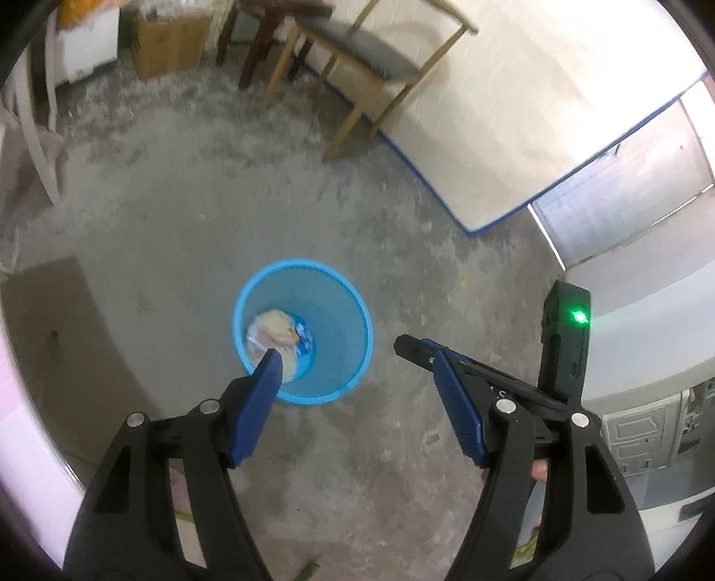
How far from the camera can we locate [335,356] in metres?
0.56

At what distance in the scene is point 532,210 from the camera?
6.487 feet

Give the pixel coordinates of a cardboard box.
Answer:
(165, 39)

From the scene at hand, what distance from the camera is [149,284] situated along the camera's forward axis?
0.51m

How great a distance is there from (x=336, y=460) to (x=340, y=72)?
4.975ft

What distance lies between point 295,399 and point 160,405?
342mm

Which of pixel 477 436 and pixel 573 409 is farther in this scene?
pixel 573 409

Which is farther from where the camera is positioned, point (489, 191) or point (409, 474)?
point (489, 191)

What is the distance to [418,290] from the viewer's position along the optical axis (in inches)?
35.64

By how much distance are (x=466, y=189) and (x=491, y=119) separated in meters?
0.34

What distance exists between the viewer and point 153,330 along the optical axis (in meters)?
0.48

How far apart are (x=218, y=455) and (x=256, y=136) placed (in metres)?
0.98

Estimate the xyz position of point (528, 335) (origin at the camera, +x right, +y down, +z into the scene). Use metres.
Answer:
(0.887, 0.259, 1.225)

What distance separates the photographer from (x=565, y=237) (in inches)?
74.70

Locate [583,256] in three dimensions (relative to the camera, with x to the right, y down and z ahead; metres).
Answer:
(2.025, -0.267, 1.854)

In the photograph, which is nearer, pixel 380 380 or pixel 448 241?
pixel 380 380

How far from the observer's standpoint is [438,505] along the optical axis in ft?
2.13

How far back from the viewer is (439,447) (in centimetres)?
73.1

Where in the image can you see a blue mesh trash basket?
(353,309)
